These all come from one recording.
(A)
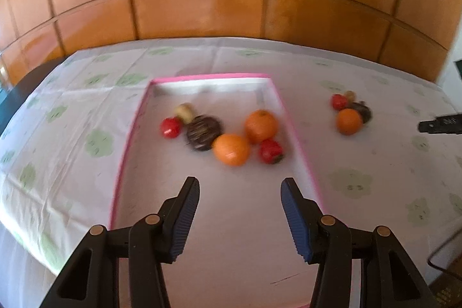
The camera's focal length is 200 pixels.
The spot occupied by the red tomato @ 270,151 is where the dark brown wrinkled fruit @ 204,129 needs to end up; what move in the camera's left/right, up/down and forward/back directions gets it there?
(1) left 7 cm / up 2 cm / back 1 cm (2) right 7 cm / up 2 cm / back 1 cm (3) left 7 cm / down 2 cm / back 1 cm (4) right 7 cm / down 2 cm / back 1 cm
4
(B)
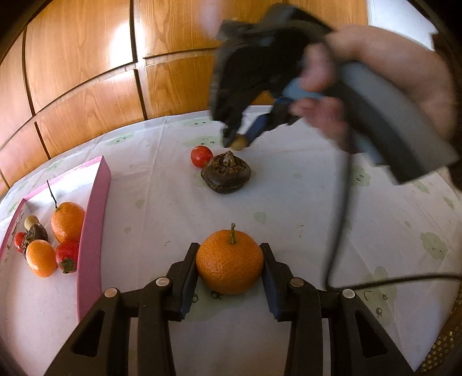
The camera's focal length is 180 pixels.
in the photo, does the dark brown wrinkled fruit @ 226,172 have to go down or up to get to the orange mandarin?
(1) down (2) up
1
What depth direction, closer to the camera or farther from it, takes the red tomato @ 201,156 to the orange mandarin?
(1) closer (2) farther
1
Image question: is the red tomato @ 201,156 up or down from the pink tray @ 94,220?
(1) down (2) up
2
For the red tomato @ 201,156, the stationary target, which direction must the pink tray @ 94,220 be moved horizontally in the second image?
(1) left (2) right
2
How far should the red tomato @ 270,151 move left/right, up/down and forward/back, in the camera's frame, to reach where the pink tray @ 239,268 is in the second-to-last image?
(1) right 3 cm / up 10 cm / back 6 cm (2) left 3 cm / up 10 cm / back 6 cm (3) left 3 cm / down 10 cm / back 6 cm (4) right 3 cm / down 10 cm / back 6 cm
3
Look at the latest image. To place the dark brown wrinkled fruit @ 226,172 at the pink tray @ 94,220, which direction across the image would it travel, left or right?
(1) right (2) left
2
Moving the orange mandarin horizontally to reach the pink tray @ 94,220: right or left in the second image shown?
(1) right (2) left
2
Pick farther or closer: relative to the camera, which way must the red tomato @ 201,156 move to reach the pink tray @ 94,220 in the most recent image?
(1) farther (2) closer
2
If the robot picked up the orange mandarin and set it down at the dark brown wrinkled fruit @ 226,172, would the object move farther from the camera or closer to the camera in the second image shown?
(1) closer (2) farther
2
